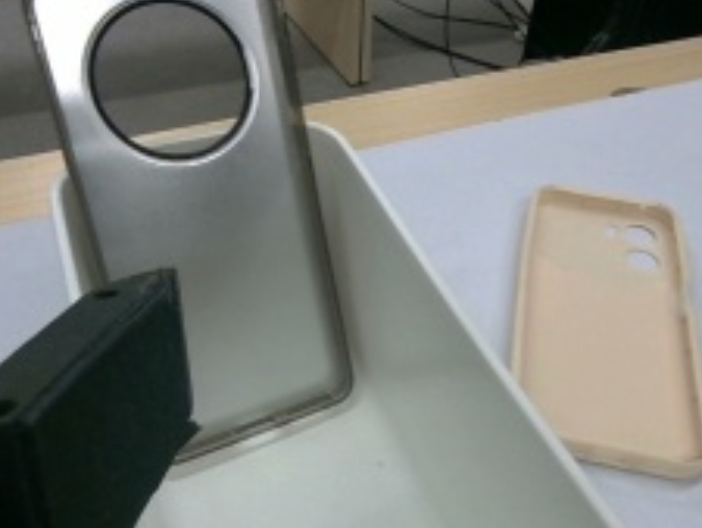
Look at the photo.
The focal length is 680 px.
Question: Gust hitting the beige phone case at (613, 329) on its outward-facing side: would it move right or left in the photo?
Answer: left

Question: To move the beige phone case at (613, 329) toward the middle of the image, do I slide it left or right?
Answer: left

